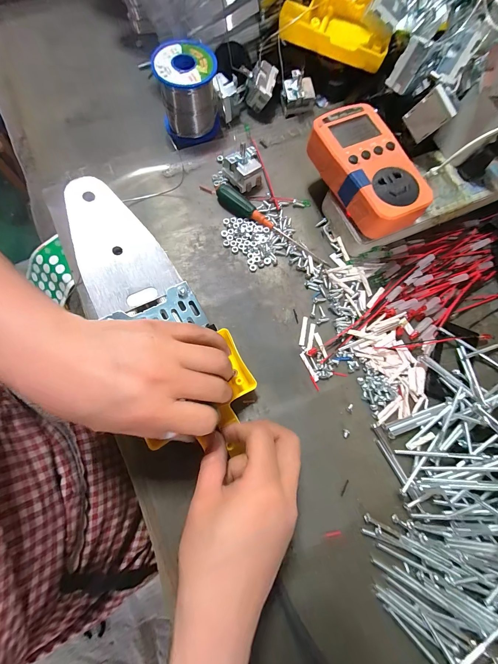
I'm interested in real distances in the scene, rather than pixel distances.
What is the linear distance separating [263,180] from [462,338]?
26.7cm

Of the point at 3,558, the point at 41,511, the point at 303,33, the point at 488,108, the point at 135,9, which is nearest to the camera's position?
the point at 3,558

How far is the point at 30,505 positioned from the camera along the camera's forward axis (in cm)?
20.8

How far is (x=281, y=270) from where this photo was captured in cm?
28.5

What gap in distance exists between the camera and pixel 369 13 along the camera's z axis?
0.29 metres

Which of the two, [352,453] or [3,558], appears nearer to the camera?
[3,558]

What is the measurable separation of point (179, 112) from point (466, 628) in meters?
0.54

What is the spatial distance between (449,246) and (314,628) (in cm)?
36.7

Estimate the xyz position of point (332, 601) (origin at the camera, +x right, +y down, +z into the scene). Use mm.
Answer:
(65, 209, 210)

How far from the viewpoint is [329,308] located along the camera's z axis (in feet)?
0.90

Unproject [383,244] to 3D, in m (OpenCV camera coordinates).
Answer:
(0.139, -0.091, 0.280)

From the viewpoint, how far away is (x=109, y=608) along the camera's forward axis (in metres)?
0.30

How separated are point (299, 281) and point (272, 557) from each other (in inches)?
8.91

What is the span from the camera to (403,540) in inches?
8.73

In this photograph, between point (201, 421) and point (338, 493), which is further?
point (338, 493)

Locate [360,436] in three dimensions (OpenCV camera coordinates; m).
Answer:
(0.102, 0.096, 0.247)

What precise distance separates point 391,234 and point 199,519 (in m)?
0.29

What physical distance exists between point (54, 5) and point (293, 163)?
41.4cm

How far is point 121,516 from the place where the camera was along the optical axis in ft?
0.94

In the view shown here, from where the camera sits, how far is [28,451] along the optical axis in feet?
0.73

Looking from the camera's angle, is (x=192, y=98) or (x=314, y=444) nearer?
(x=314, y=444)

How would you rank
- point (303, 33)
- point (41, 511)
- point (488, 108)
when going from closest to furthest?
point (41, 511) < point (488, 108) < point (303, 33)

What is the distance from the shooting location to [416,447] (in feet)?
0.79
